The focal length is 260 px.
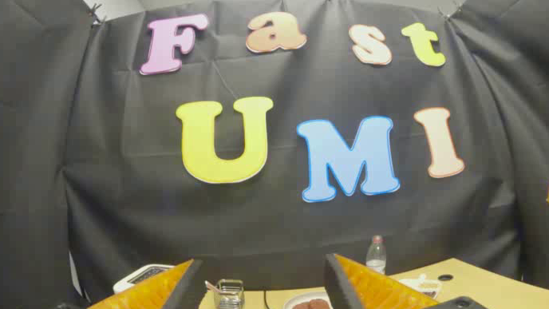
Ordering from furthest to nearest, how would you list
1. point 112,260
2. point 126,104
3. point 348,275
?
1. point 126,104
2. point 112,260
3. point 348,275

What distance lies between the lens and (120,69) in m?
0.935

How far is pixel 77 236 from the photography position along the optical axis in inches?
29.71

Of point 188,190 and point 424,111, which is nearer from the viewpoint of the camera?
point 188,190

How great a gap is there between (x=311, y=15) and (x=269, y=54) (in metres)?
0.347

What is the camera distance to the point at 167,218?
2.736 feet

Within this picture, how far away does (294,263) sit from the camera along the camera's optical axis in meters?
0.841

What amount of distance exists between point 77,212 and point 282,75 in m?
1.046

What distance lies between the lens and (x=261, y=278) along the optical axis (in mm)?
827

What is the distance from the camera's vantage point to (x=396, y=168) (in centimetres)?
90.9

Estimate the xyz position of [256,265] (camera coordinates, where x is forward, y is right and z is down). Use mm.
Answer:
(834, -59, 451)

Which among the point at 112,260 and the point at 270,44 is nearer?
the point at 112,260

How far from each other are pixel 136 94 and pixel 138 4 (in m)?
2.077

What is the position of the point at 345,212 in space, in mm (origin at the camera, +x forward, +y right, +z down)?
(877, 259, 238)

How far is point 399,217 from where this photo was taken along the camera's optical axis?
866 mm

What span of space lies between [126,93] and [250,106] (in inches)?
21.17

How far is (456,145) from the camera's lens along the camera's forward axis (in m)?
0.926

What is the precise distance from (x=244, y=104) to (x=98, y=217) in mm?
772

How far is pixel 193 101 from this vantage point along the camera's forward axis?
3.039ft

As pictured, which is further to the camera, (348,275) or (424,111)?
(424,111)

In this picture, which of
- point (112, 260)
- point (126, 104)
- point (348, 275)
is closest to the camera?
point (348, 275)

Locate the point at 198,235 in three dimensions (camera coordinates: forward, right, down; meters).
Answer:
(0.834, -0.266, 0.329)

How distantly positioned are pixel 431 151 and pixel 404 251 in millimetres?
465
